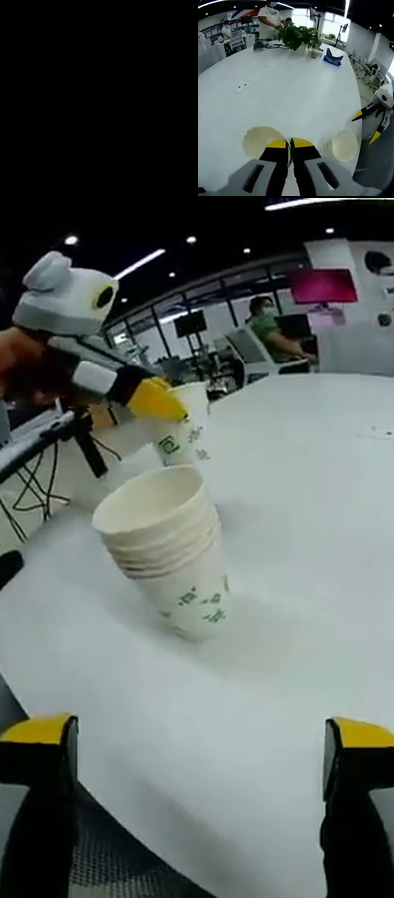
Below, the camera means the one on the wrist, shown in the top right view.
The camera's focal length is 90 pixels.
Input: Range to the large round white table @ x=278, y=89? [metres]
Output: 0.38 metres
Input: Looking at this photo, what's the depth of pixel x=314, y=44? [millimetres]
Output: 645 millimetres
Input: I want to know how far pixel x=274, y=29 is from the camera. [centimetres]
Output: 107 centimetres
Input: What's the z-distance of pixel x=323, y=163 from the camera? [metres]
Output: 0.05 metres
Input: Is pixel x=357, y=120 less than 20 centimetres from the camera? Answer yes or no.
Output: no
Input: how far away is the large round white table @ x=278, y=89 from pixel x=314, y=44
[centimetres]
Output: 56 centimetres
